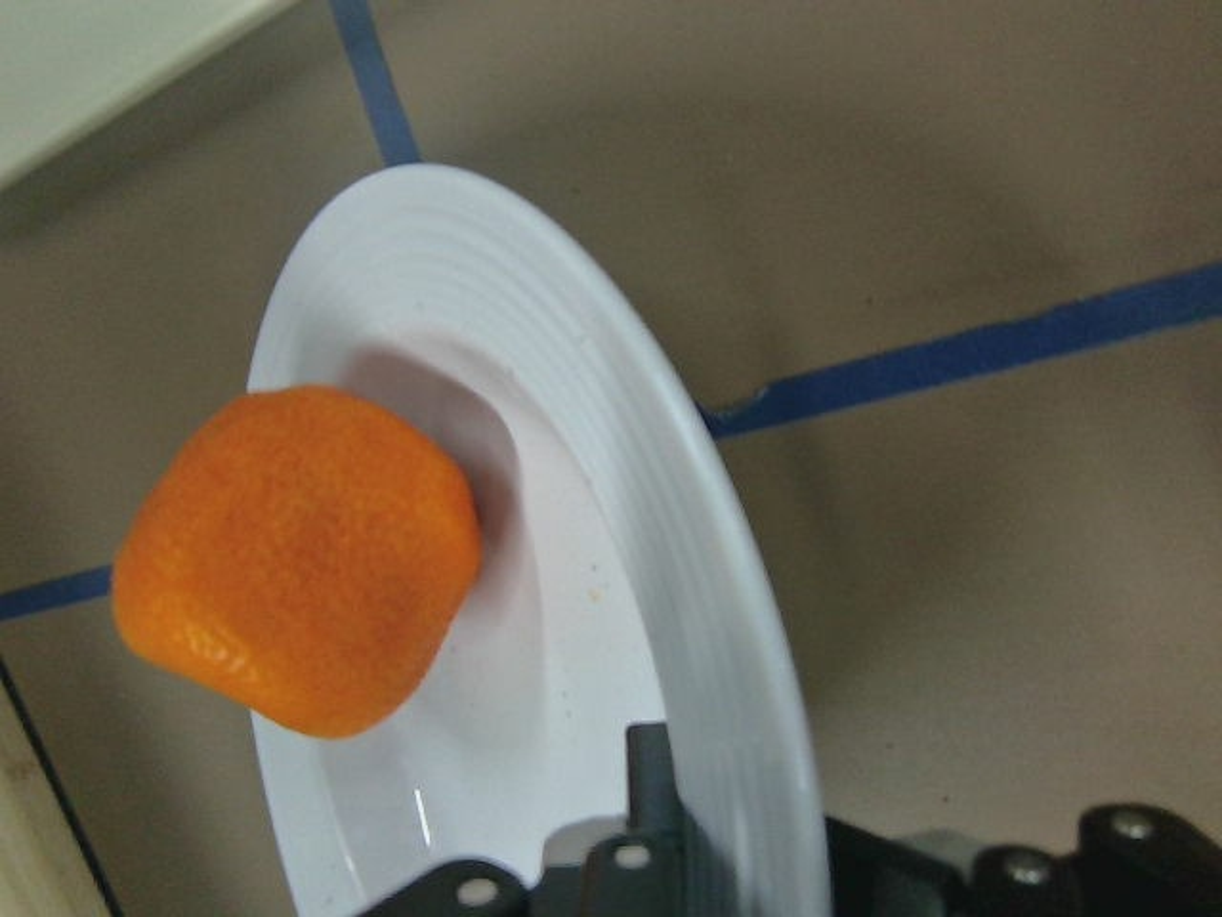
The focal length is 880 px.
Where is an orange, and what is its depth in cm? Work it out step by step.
Pixel: (298, 558)
Edges: (230, 697), (375, 406)
Apparent span = sqrt((375 - 230)**2 + (697 - 406)**2) = 325 px
Physical span ~ 6.7 cm
Depth = focal length * physical span / apparent span = 880 * 6.7 / 325 = 18.1 cm
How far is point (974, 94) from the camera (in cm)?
16.7
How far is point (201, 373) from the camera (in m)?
0.251
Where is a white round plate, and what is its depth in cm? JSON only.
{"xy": [430, 297], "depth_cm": 16.7}
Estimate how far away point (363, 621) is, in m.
0.184
